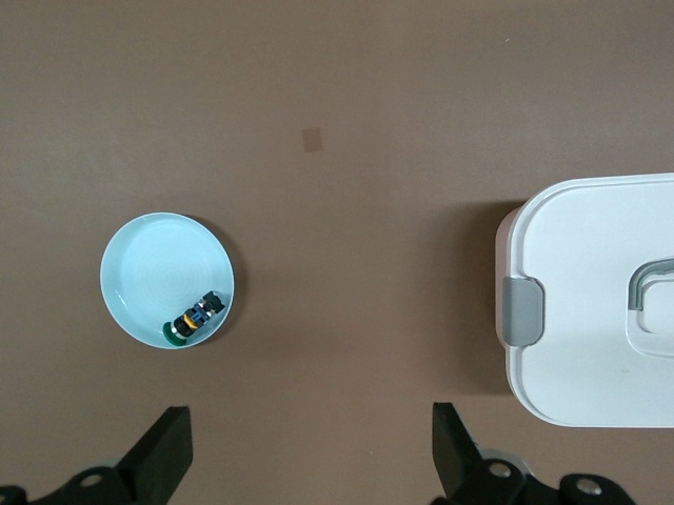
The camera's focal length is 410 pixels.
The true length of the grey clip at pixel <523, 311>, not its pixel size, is 0.066 m.
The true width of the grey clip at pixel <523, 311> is 0.036 m.
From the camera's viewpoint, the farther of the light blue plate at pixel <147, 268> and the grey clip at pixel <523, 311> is the light blue plate.
